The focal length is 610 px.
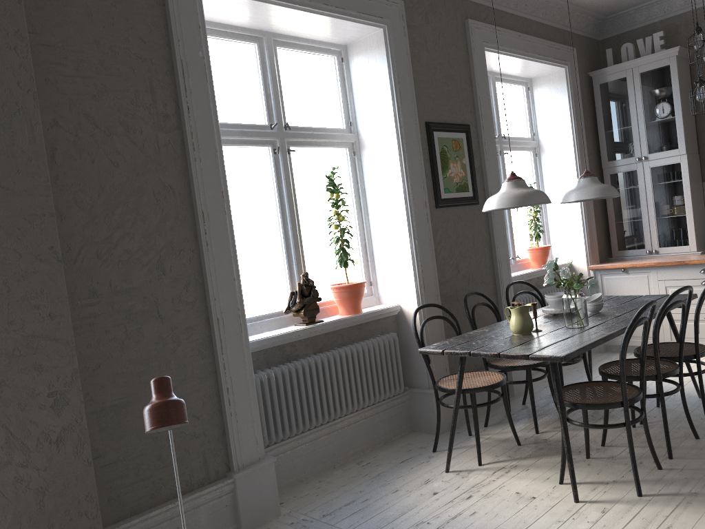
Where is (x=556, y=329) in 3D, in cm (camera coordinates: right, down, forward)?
(103, 38, 353)

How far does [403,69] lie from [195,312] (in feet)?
7.27

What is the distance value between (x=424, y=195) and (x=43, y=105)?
2.40 m

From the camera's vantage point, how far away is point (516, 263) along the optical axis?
225 inches

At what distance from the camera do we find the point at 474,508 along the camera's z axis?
3010 millimetres

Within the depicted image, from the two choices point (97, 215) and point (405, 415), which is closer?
point (97, 215)

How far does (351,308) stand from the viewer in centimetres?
400

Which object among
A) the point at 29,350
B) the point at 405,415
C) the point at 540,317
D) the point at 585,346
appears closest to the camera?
the point at 29,350

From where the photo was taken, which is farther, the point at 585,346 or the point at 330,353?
the point at 330,353

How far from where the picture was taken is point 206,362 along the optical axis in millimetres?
3026

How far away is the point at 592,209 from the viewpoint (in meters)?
6.01

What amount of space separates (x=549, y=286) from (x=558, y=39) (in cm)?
234

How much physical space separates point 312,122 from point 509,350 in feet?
20.8

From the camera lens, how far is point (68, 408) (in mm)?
2383

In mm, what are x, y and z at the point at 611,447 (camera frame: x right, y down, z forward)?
(1361, 1068, 3563)

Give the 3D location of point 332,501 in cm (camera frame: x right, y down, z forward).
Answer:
(-25, 128, 331)

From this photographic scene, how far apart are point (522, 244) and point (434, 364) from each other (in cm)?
872

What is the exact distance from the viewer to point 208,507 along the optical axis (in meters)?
2.96

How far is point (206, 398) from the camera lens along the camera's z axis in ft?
9.90

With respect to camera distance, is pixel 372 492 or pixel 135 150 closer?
pixel 135 150

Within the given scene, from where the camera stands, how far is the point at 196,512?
2.92 metres

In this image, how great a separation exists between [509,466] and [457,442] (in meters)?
0.55

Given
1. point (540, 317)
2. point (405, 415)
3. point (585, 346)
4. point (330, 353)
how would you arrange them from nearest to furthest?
1. point (585, 346)
2. point (330, 353)
3. point (540, 317)
4. point (405, 415)
